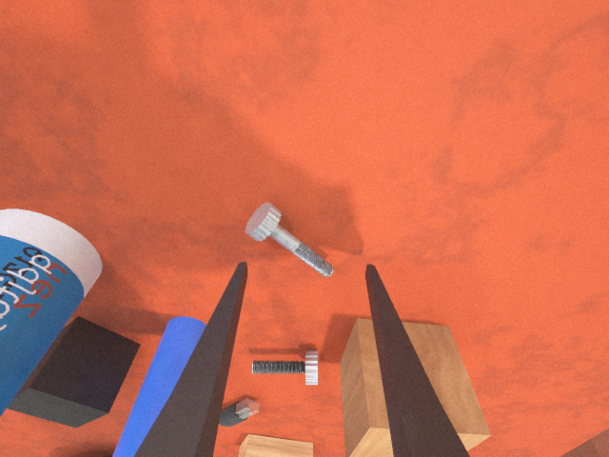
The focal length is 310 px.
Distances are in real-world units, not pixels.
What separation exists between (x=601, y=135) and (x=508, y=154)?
0.090ft

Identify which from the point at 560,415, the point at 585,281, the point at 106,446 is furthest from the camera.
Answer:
the point at 106,446

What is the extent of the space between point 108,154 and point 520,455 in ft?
1.456

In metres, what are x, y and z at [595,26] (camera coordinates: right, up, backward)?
(0.076, 0.053, -0.079)

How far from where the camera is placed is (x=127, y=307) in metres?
0.165

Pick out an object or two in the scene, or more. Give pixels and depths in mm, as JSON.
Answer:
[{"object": "cylinder", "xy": [160, 381], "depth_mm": 142}, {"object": "bolt", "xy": [290, 367], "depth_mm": 180}, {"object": "plug", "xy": [238, 412], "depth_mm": 234}, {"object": "block", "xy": [274, 447], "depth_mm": 289}, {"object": "cube", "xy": [369, 394], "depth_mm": 136}]

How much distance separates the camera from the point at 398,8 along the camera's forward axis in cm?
7.8

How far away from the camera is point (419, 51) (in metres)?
0.084

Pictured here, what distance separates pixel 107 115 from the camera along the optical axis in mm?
98

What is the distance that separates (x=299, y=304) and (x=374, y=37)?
0.121 meters

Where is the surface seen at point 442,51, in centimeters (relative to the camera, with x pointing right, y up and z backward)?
(3.8, 4.9, -8.4)

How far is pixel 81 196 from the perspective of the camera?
118 mm

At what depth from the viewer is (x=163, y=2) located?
78 millimetres

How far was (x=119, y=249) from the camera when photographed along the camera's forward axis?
137mm

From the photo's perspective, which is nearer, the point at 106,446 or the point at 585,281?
the point at 585,281

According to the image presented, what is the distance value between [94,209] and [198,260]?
0.148 ft

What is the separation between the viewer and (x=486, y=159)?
0.104 metres

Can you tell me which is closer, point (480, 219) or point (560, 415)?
point (480, 219)
